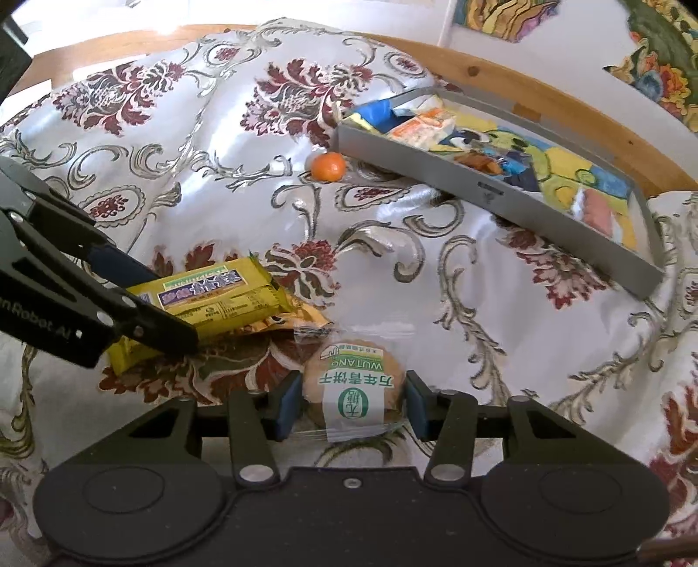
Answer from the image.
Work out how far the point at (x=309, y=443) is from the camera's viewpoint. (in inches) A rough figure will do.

5 inches.

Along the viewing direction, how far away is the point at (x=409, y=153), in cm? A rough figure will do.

It's roughly 28 centimeters from the lens.

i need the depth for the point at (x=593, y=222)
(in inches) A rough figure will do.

I'd say 9 inches.

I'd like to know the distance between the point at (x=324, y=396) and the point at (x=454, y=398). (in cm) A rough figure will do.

The distance is about 5 centimeters.

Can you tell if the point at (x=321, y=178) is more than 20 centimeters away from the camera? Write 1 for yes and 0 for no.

1

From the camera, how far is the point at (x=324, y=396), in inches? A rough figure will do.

Around 5 inches.

